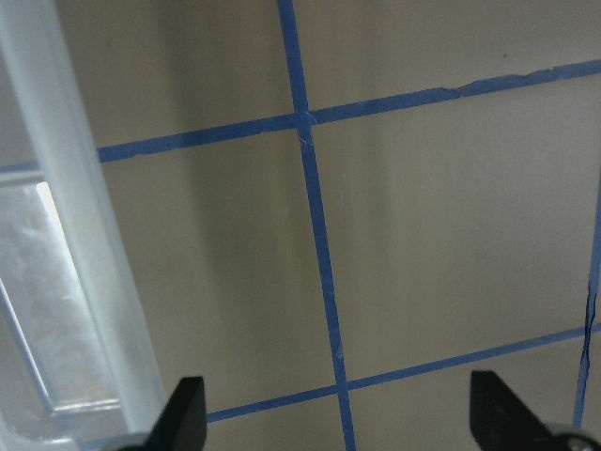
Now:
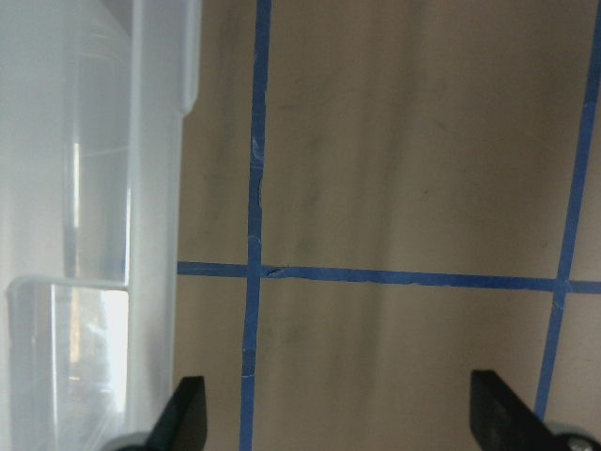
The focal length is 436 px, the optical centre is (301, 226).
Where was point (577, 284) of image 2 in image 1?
[320, 113]
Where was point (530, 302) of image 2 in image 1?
[274, 145]
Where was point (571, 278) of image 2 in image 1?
[311, 108]
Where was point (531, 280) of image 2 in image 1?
[268, 120]
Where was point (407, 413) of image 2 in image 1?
[186, 291]
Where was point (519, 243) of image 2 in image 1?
[239, 81]
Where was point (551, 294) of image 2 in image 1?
[295, 131]
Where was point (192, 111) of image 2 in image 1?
out of view
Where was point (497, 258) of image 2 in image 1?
[220, 105]
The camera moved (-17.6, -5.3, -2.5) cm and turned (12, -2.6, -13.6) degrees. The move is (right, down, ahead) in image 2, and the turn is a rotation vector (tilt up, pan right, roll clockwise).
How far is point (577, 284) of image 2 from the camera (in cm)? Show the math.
In image 1: (320, 113)
Lens distortion: small
Corrected for the turn = (320, 113) rotated by (-12, 2.6, 13.6) degrees = (354, 215)
Parallax in x = 354 - 577 = -223 px
Pixels from centre = 354 - 301 = 53 px
Depth = (focal length × move right - pixels from centre × move ahead) / parallax = (436 × (-17.6) - 53 × (-2.5)) / (-223) = (-7673.6 - (-132.5)) / (-223) = -7541.1 / (-223) = 33.8 cm
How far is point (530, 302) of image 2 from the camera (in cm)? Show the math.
In image 1: (274, 145)
Lens distortion: small
Corrected for the turn = (274, 145) rotated by (-12, 2.6, 13.6) degrees = (303, 235)
Parallax in x = 303 - 530 = -227 px
Pixels from centre = 303 - 301 = 2 px
Depth = (focal length × move right - pixels from centre × move ahead) / parallax = (436 × (-17.6) - 2 × (-2.5)) / (-227) = (-7673.6 - (-5)) / (-227) = -7668.6 / (-227) = 33.8 cm
